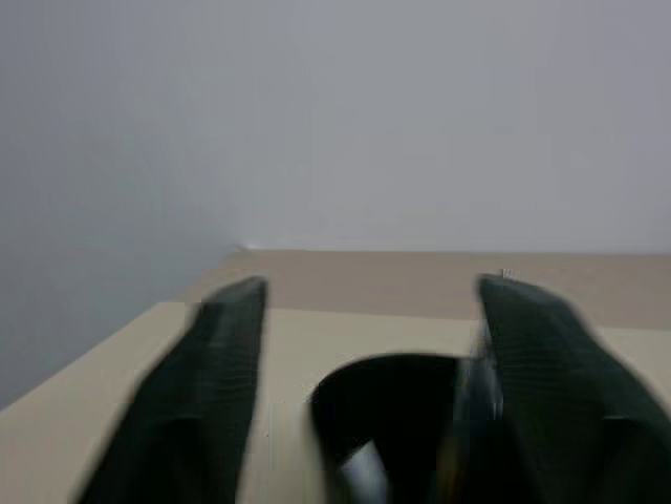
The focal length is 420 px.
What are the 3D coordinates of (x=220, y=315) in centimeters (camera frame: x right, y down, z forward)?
(-2.1, 1.1, 7.4)

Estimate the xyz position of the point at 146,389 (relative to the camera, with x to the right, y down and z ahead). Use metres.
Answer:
(-0.030, 0.021, 0.063)

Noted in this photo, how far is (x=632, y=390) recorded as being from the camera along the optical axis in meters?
0.06

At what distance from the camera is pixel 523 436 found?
0.240 ft

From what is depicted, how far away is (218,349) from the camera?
0.07 meters

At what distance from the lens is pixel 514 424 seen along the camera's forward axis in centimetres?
7.8

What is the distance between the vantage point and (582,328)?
70mm

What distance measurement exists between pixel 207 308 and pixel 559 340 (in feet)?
0.21

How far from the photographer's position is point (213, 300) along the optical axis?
8.0 cm

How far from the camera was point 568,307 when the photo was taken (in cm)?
7.4

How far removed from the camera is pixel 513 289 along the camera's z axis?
8.4 cm

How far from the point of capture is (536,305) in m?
0.08

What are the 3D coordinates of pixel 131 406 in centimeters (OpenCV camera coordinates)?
(-3.2, 2.4, 6.3)
